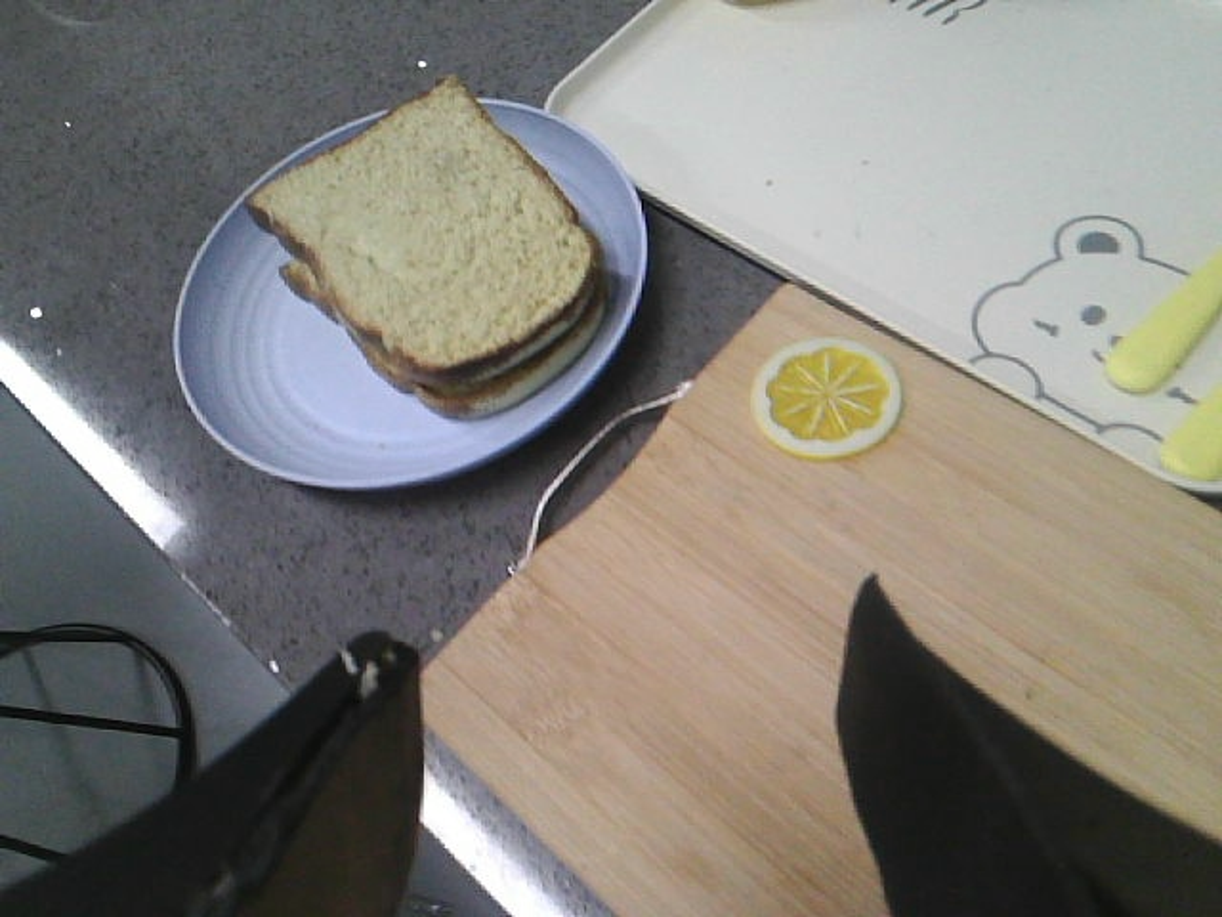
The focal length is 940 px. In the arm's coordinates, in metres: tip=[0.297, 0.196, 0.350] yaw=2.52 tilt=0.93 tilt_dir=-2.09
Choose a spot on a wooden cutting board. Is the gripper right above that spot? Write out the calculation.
Wooden cutting board: pixel (638, 692)
Spot straight below the gripper: (732, 905)
Offset right in the image ≈ -0.026 m
Offset up in the image ≈ 0.067 m
Image right, in the arm's axes = (cos(yaw), sin(yaw)) = (cos(2.52), sin(2.52)) = (-0.813, 0.582)
Image up, in the arm's axes = (-sin(yaw), cos(yaw)) = (-0.582, -0.813)
Move = offset right · image right + offset up · image up = -0.026 · (-0.813, 0.582) + 0.067 · (-0.582, -0.813) = (-0.018, -0.070) m
New position = tip + move = (0.297, 0.196) + (-0.018, -0.070) = (0.279, 0.126) m
Distance to move = √((-0.018)² + (-0.070)²) = 0.072 m
Lined up (within 0.02 m)? 0.072 ≥ 0.02, so no
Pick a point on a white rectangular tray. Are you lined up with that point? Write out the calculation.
White rectangular tray: pixel (990, 172)
Spot straight below the gripper: (732, 905)
Offset right in the image ≈ 0.144 m
Offset up in the image ≈ 0.300 m
Image right, in the arm's axes = (cos(yaw), sin(yaw)) = (cos(2.52), sin(2.52)) = (-0.813, 0.582)
Image up, in the arm's axes = (-sin(yaw), cos(yaw)) = (-0.582, -0.813)
Move = offset right · image right + offset up · image up = 0.144 · (-0.813, 0.582) + 0.300 · (-0.582, -0.813) = (-0.292, -0.160) m
New position = tip + move = (0.297, 0.196) + (-0.292, -0.160) = (0.005, 0.036) m
Distance to move = √((-0.292)² + (-0.160)²) = 0.333 m
Lined up (within 0.02 m)? 0.333 ≥ 0.02, so no
